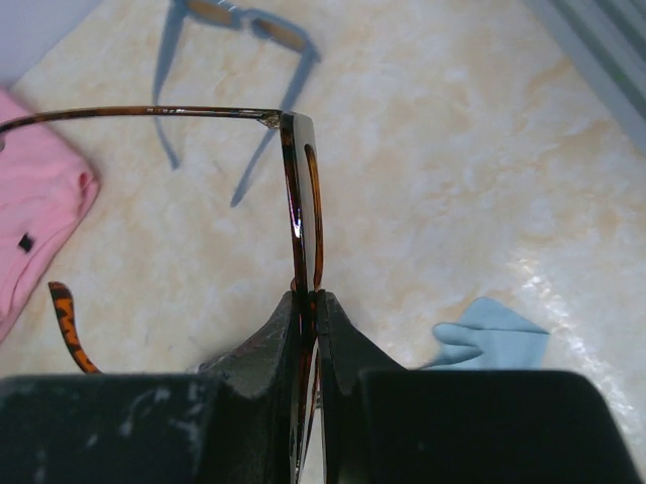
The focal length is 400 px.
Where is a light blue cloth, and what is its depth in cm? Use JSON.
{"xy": [490, 338], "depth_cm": 28.0}
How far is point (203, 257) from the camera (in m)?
0.361
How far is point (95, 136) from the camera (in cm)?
41.0
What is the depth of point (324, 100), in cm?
33.3
